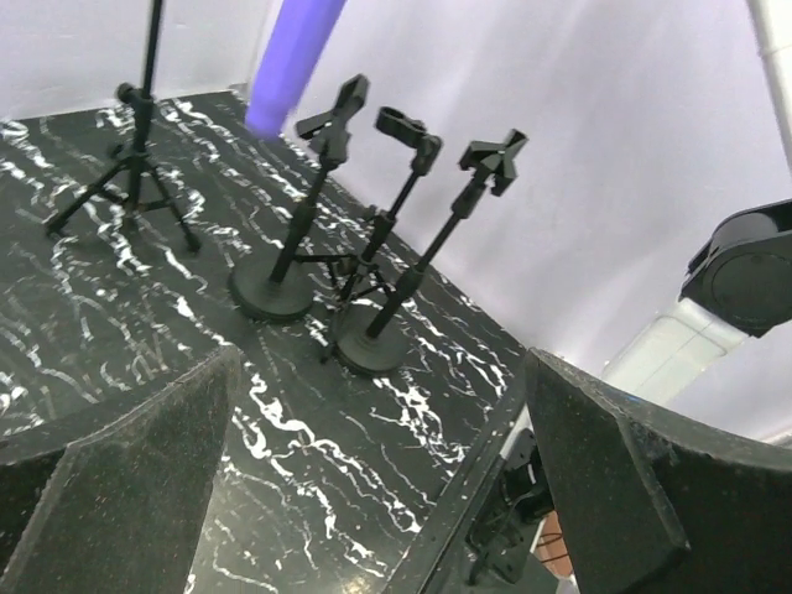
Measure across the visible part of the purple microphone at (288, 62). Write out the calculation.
Physical size ≈ 3.0 cm
Edges: (265, 51), (311, 73)
Size in pixels = √((311 − 265)² + (73 − 51)²) = 51 px
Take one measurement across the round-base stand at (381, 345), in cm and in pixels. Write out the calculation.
Physical size ≈ 9.6 cm
Edges: (339, 330), (406, 355)
Size in pixels = √((406 − 339)² + (355 − 330)²) = 72 px
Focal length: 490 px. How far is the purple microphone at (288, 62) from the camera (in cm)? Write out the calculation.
Distance from the camera = focal length × physical size ÷ size in pixels = 490 × 3.0 ÷ 51 = 28.8 cm
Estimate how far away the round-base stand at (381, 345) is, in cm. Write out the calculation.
Distance from the camera = focal length × physical size ÷ size in pixels = 490 × 9.6 ÷ 72 = 65.3 cm
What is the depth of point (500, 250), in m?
0.768
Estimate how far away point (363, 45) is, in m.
0.754
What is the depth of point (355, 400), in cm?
57.8
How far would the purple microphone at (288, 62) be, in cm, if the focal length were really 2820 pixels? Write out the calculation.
Distance from the camera = focal length × physical size ÷ size in pixels = 2820 × 3.0 ÷ 51 = 165.9 cm
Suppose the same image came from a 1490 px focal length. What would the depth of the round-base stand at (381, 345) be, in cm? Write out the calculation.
Distance from the camera = focal length × physical size ÷ size in pixels = 1490 × 9.6 ÷ 72 = 198.7 cm
